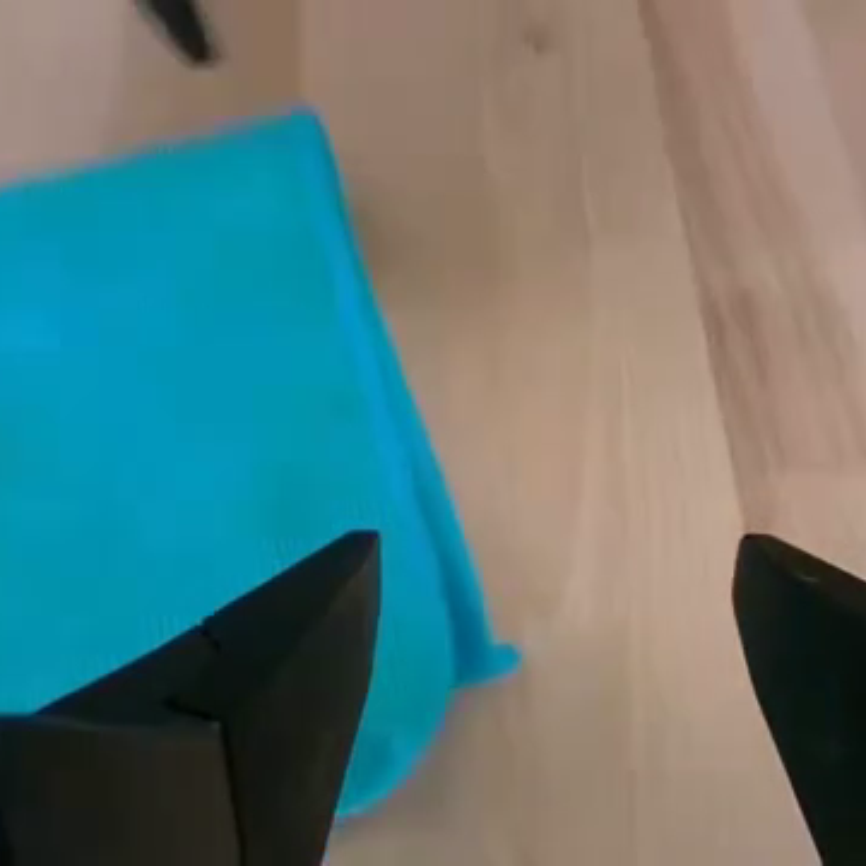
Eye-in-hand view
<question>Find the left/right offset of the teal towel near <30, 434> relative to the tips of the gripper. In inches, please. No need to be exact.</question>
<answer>Left 4 in.</answer>
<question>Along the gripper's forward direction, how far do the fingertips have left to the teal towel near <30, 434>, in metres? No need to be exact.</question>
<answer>0.06 m.</answer>
